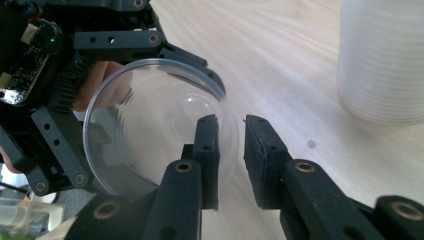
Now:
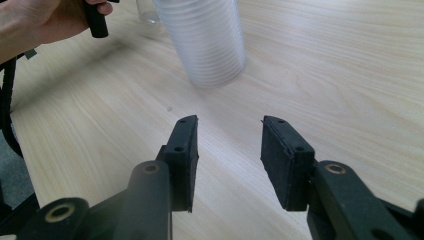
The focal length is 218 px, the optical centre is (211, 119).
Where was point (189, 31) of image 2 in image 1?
[406, 54]
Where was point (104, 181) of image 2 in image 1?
[226, 228]
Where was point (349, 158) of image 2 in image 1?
out of view
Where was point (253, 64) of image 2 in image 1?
out of view
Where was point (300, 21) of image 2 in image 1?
out of view
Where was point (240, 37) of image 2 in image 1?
out of view
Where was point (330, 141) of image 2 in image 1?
out of view
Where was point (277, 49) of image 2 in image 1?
out of view
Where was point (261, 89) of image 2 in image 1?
out of view
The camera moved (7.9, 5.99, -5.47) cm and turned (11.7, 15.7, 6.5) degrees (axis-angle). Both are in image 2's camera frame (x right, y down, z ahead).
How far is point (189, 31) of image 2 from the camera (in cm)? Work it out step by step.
In image 1: (406, 54)
Lens distortion: small
With the camera's turn undone = (406, 54) rotated by (-11.7, -15.7, -6.5) degrees = (308, 93)
Shift in x = 308 - 189 = 119 px
Pixels from centre = 308 - 211 = 97 px
Depth = (focal length × move right - pixels from centre × move ahead) / shift = (218 × 7.9 - 97 × (-5.47)) / 119 = (1722.2 - (-530.59)) / 119 = 2252.79 / 119 = 18.9 cm
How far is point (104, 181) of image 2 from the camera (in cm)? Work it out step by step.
In image 1: (226, 228)
Lens distortion: small
With the camera's turn undone = (226, 228) rotated by (-11.7, -15.7, -6.5) degrees = (181, 294)
Shift in y = 294 - 181 = 113 px
Pixels from centre = 294 - 119 = 175 px
Depth = (focal length × move down - pixels from centre × move ahead) / shift = (218 × 5.99 - 175 × (-5.47)) / 113 = (1305.82 - (-957.25)) / 113 = 2263.07 / 113 = 20.0 cm
